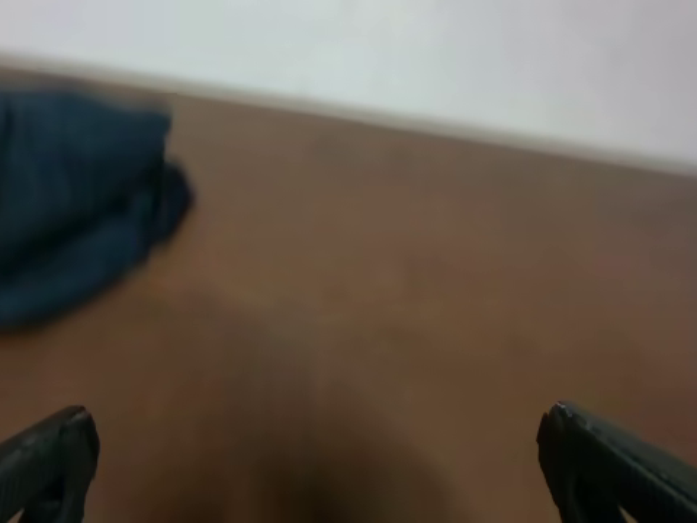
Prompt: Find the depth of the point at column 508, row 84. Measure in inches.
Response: It's roughly 22.1 inches from the lens.

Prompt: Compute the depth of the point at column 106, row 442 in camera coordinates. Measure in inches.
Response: I'd say 8.9 inches.

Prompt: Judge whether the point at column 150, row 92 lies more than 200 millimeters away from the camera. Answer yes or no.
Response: Yes

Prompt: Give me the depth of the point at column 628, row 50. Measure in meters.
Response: Roughly 0.538 meters from the viewpoint.

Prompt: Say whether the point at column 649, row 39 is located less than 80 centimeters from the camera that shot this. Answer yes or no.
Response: Yes

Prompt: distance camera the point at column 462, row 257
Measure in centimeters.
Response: The point at column 462, row 257 sits about 39.6 centimeters away.

